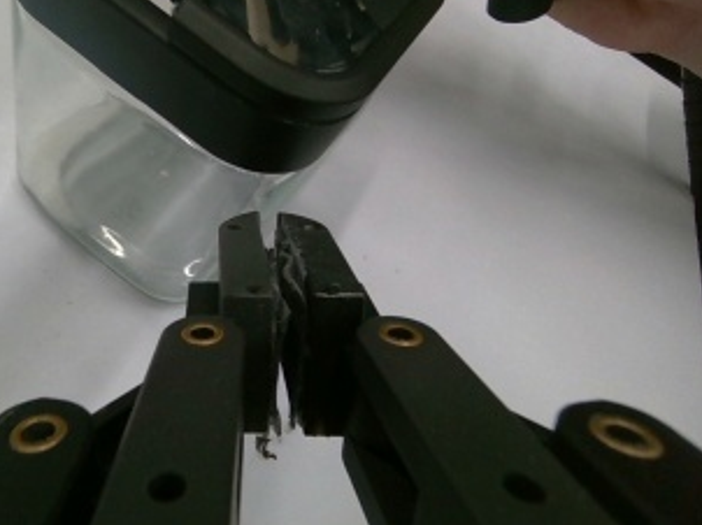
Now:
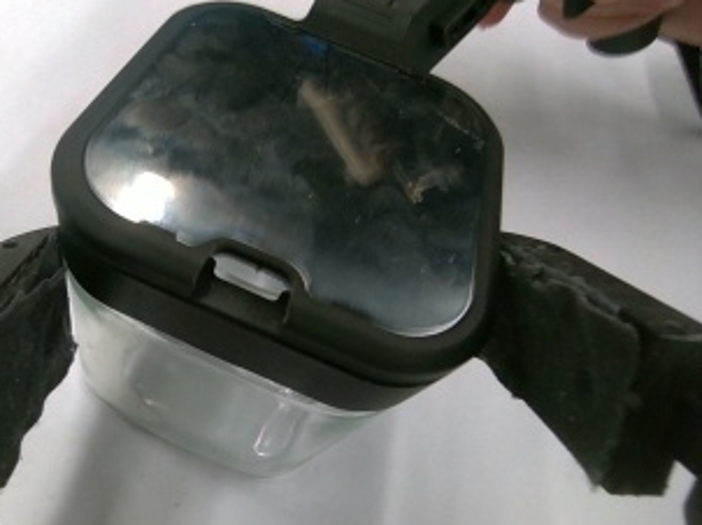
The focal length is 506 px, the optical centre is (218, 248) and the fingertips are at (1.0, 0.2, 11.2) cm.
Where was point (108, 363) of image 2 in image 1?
[35, 133]
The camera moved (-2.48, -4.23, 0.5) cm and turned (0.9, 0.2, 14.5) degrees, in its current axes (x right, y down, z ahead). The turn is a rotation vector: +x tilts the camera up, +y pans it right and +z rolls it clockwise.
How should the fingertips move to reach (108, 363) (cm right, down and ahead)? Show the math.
Match in image 1: (35, 133)
Lens distortion: small
With the camera's turn undone = (35, 133) rotated by (-0.9, -0.2, -14.5) degrees = (12, 191)
Shift in y = 191 − 363 = -172 px
Pixels from centre = 191 − 248 = -57 px
Depth = (focal length × move down − pixels from centre × move ahead) ÷ shift = (506 × (-4.23) − (-57) × 0.5) ÷ (-172) = (-2140.38 − (-28.5)) ÷ (-172) = -2111.88 ÷ (-172) = 12.3 cm
Right of the camera = (x − centre x) × depth ÷ focal length = (108 − 218) × 12.3 ÷ 506 = -2.7 cm
Down from the camera = (y − centre y) × depth ÷ focal length = (363 − 248) × 12.3 ÷ 506 = 2.8 cm
From the fingertips = (right, down, depth) − fingertips = (-2.7, 2.8, 12.3) − (1.0, 0.2, 11.2) = (-3.7, 2.6, 1.1) cm
Between the fingers? no
